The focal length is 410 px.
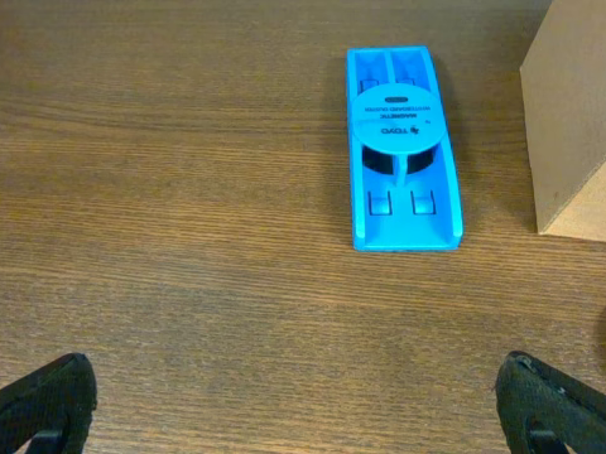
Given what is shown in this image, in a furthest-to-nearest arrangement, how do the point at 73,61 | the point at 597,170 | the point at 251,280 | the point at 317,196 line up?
the point at 73,61, the point at 317,196, the point at 251,280, the point at 597,170

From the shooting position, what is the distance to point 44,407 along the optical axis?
0.077 metres

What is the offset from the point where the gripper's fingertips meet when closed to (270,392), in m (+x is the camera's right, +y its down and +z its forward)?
(-0.013, 0.040, 0.087)

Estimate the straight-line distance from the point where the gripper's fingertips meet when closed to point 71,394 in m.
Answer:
0.048

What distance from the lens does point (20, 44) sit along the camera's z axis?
0.330 meters

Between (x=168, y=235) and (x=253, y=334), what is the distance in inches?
3.01

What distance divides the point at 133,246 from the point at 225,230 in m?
0.052

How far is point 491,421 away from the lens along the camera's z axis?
0.561 feet

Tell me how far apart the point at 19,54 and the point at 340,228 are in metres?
0.300

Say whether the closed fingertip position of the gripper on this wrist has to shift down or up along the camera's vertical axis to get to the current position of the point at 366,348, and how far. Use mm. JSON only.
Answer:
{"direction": "down", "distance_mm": 22}

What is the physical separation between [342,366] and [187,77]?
22.8 cm

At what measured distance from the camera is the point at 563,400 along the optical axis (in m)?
0.073

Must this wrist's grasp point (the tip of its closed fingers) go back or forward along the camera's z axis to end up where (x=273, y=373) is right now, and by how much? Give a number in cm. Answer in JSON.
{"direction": "forward", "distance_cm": 9.2}

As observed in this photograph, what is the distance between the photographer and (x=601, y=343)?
0.605 ft

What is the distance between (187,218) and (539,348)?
0.621ft

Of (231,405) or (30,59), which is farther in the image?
(30,59)

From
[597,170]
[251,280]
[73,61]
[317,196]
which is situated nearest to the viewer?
[597,170]

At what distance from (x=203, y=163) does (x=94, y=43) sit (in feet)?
0.548

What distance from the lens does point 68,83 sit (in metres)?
0.301

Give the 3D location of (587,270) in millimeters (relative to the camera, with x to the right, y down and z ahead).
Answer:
(141, 22, 202)

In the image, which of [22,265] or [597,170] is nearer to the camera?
[597,170]

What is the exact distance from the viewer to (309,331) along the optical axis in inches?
7.70

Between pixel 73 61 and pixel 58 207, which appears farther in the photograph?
pixel 73 61

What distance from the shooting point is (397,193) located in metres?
0.221

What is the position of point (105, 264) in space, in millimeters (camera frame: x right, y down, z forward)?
(-107, 20, 221)

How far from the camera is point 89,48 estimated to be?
1.054 feet

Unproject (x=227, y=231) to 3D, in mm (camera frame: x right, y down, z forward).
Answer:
(-41, 2, 227)
